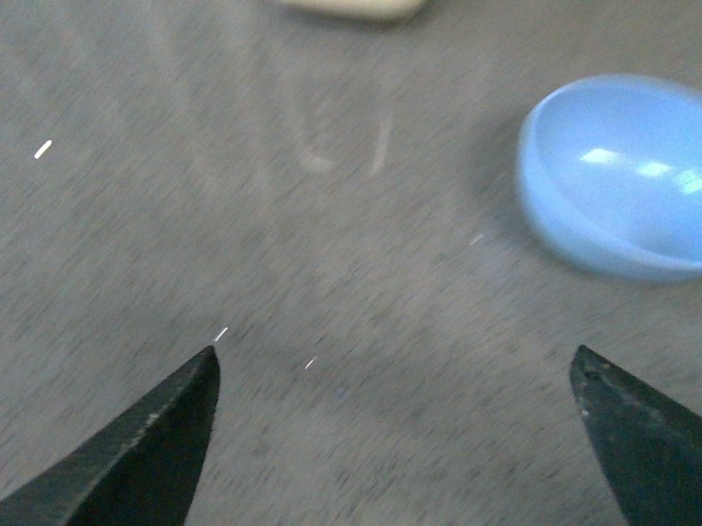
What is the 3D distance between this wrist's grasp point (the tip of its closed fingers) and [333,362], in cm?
13.8

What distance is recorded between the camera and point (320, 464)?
0.686 feet

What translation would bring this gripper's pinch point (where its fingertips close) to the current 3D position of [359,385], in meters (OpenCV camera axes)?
(-0.004, 0.039, 0.128)

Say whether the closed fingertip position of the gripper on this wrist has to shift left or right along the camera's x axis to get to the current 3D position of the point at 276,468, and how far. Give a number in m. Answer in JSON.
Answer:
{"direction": "left", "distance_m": 0.044}

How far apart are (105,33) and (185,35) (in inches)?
2.85

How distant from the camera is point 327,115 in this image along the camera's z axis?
0.34m

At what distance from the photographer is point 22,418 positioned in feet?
0.71

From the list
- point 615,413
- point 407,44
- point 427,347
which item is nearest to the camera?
point 615,413

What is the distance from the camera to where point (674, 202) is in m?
0.28

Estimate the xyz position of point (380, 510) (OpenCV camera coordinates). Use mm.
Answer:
(13, 111, 200)

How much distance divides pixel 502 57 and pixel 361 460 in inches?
14.00

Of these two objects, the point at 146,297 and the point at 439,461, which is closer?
the point at 439,461

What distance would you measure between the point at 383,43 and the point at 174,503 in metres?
0.40

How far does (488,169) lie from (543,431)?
0.18m

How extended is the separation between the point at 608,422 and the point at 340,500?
14.8cm

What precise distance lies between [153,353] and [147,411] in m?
0.18

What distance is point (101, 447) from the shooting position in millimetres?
67

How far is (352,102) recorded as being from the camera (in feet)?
1.14

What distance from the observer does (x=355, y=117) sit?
0.34 metres

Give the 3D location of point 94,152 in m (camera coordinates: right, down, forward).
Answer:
(-0.185, -0.084, 0.314)

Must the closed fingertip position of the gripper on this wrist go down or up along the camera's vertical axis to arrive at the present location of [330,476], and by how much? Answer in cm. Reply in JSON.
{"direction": "down", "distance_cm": 7.7}

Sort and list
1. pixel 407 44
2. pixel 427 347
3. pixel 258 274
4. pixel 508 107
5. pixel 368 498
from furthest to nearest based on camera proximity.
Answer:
pixel 407 44 → pixel 508 107 → pixel 258 274 → pixel 427 347 → pixel 368 498

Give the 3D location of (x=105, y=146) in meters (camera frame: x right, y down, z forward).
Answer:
(-0.179, -0.090, 0.317)

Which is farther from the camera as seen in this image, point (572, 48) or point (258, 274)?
point (572, 48)

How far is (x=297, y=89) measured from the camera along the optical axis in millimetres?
355

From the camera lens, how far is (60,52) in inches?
14.78
